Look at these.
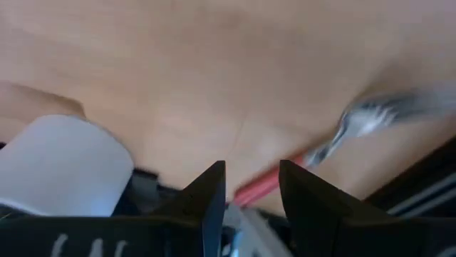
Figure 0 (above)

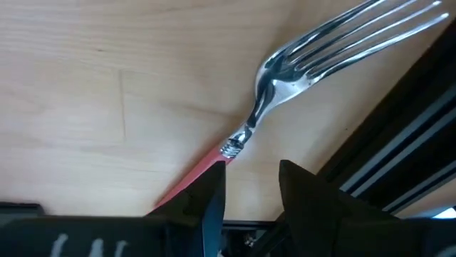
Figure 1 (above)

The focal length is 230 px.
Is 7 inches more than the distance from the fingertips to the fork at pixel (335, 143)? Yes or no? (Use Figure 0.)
Yes.
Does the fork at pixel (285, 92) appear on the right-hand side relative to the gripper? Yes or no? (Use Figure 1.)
Yes.
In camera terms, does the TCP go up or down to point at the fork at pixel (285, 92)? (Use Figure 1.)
Up.
